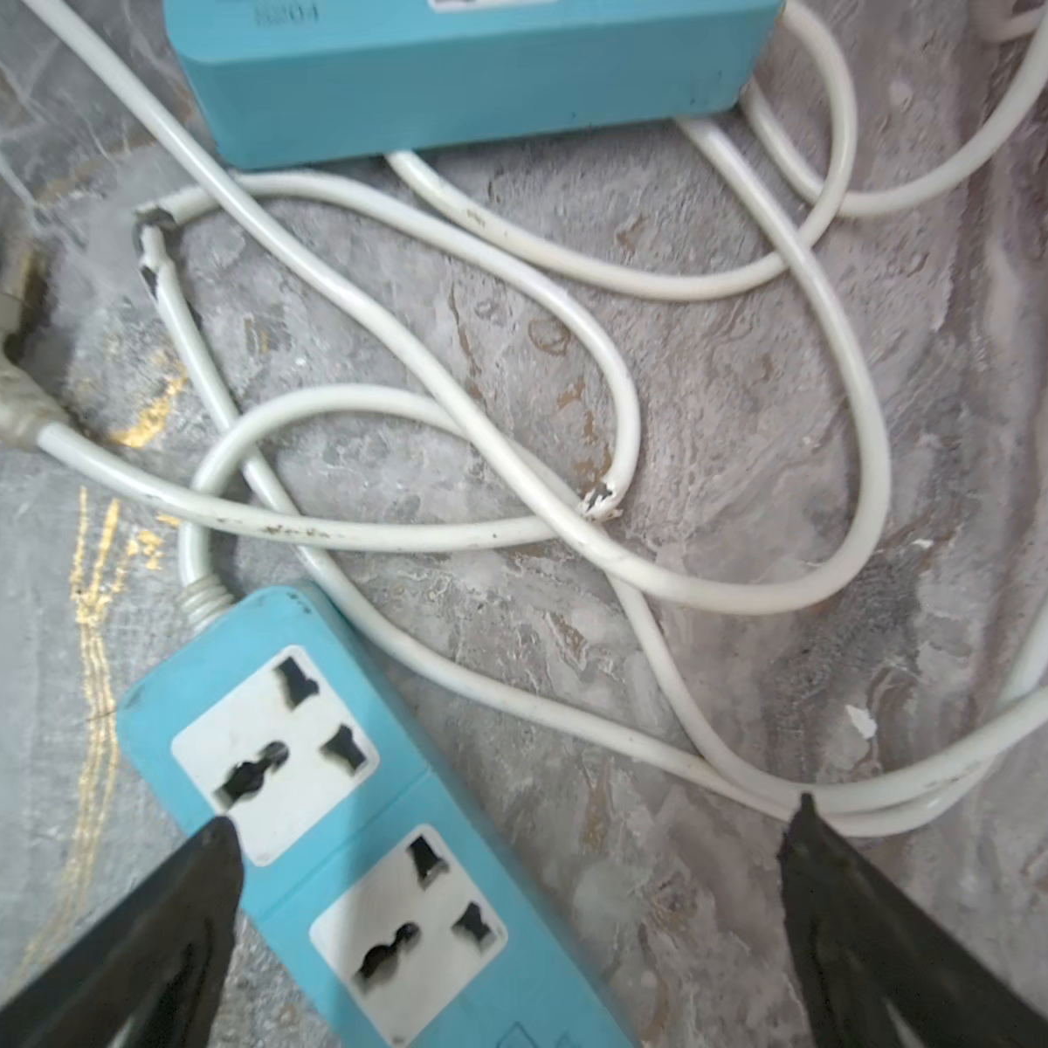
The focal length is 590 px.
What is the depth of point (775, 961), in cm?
17.9
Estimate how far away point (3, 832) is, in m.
0.14
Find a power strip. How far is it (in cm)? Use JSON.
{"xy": [314, 78], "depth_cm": 14.1}
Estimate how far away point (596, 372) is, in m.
0.18
